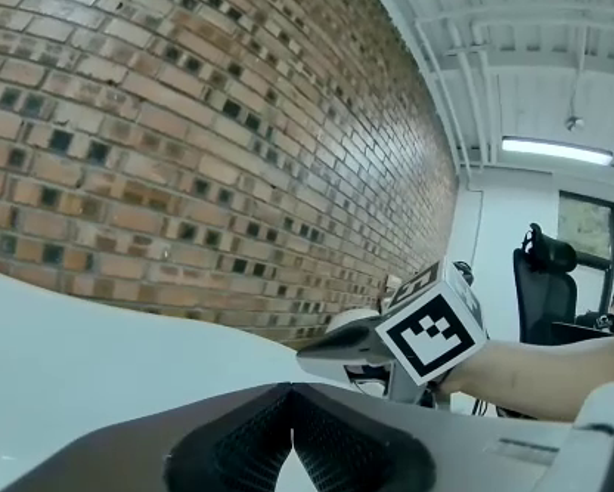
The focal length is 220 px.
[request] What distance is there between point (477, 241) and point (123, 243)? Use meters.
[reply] 3.320 meters.
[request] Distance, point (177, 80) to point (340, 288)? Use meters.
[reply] 0.986 meters.
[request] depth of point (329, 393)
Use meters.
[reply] 0.089 meters.
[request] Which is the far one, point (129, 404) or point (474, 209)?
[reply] Point (474, 209).
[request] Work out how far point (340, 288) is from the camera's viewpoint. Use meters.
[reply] 1.042 meters.
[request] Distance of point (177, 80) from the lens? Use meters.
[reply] 0.414 meters.
